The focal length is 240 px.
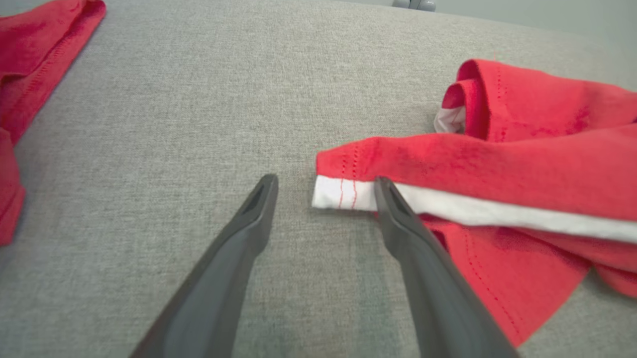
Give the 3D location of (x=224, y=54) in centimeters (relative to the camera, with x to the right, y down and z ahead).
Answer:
(-6.4, -8.1, 16.7)

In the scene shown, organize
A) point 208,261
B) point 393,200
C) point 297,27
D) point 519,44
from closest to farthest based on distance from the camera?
point 208,261 → point 393,200 → point 297,27 → point 519,44

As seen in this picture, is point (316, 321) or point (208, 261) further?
point (316, 321)

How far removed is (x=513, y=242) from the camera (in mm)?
112

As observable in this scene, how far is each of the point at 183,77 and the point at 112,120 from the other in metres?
0.05

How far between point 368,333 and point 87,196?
136 mm

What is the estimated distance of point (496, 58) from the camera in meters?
0.21

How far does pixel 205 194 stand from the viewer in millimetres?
114

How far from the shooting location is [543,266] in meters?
0.11

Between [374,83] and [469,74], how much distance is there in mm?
59

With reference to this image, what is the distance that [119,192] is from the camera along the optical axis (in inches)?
4.32

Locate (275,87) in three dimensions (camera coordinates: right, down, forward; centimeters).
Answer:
(-2.7, -5.4, 15.4)

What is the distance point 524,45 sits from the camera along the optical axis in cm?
23.8

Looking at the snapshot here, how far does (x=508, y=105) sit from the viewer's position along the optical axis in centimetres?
12.2

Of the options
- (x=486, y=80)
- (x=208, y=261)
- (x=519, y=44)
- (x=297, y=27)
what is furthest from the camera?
(x=519, y=44)

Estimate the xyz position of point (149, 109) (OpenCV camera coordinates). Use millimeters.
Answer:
(-95, -35, 135)

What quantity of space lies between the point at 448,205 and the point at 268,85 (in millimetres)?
123

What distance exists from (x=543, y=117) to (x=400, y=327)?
0.13m

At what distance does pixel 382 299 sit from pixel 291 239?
46 millimetres

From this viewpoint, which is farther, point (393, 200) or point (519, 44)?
point (519, 44)

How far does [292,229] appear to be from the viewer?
0.11 m

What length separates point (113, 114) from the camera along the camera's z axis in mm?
131

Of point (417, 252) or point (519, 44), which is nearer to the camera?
point (417, 252)
